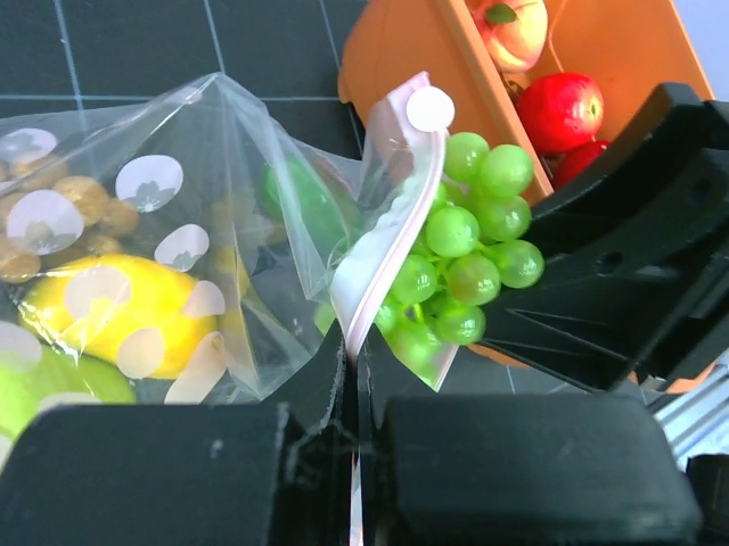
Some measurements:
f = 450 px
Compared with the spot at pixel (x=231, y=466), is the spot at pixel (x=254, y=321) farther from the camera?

yes

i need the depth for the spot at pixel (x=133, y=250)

0.286 m

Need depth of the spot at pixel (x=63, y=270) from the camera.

0.264 m

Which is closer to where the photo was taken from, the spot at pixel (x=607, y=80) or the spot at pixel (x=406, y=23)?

the spot at pixel (x=406, y=23)

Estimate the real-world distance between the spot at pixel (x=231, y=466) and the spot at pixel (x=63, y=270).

0.290 m

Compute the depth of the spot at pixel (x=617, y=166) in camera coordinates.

0.165 m

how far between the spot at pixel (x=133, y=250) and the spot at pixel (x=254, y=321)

0.090 m

